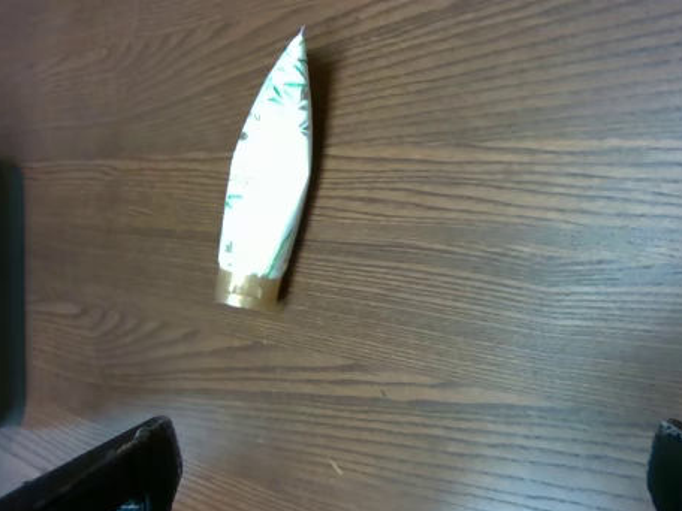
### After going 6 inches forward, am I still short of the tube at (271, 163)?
yes

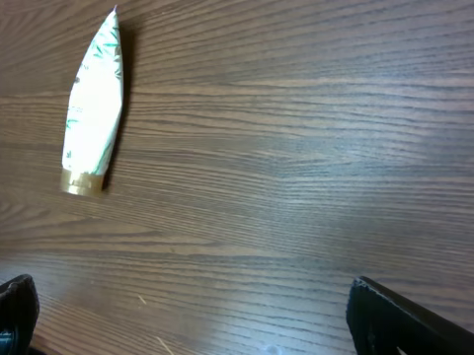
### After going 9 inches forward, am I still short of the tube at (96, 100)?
yes

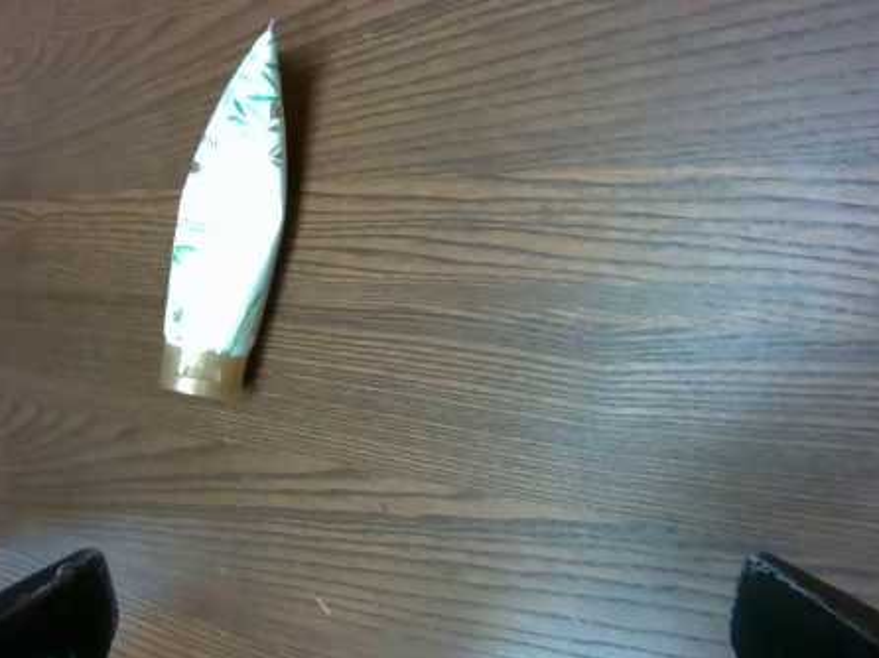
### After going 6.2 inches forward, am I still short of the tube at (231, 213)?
yes

